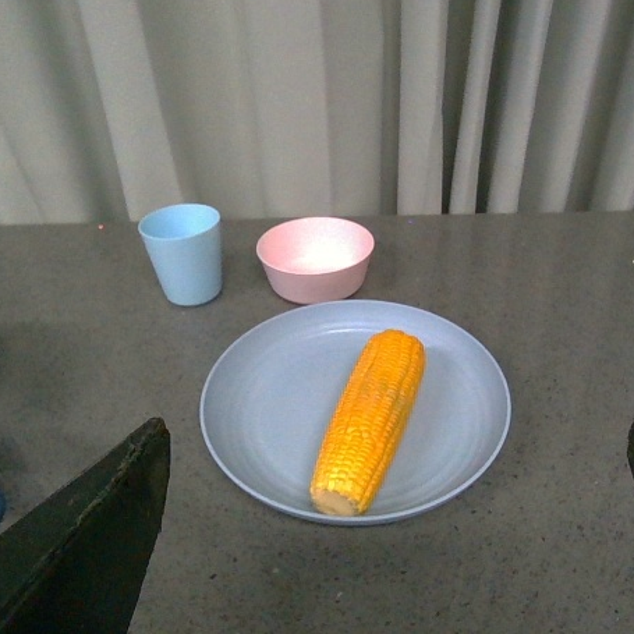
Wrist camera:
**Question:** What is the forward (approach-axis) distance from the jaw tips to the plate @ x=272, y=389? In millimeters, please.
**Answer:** 269 millimeters

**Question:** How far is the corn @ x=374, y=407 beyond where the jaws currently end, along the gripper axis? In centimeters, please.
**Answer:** 20.4 centimeters

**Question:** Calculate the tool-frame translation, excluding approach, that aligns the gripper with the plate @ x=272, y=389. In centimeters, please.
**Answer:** 7.1 centimeters to the left and 20.5 centimeters down

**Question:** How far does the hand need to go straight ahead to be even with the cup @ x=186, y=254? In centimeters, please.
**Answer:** 38.5 centimeters

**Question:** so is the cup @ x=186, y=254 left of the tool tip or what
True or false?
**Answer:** true

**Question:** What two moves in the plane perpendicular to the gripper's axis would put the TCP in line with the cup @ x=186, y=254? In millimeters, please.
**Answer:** 160 millimeters to the left and 143 millimeters down

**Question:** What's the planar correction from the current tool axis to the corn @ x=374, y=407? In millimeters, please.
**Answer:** 6 millimeters to the right and 168 millimeters down

